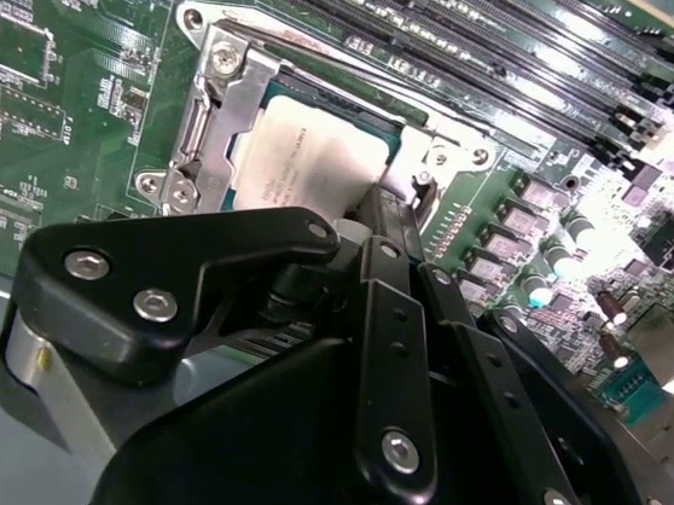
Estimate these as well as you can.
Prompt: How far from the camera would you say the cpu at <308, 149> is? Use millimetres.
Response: approximately 145 millimetres

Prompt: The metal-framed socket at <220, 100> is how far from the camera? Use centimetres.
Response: approximately 14.4 centimetres

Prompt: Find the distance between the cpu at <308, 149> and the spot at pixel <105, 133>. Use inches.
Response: approximately 2.7 inches

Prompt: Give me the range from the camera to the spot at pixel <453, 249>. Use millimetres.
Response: approximately 170 millimetres

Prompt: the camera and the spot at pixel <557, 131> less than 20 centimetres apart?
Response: yes

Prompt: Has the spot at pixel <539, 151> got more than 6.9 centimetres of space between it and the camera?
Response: yes

